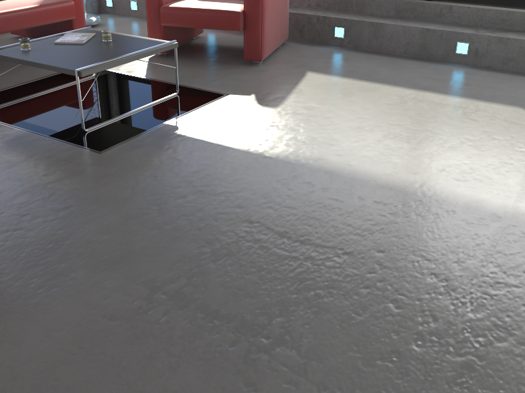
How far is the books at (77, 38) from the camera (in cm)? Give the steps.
Opposite edges: (54, 42), (95, 34)
Physical size ≈ 32.9 cm
Apparent size = sqrt((95 - 54)^2 + (42 - 34)^2) = 42 px
Focal length ≈ 590 px
Distance from the camera = focal length * physical size / apparent size = 590 * 32.9 / 42 = 462.2 cm
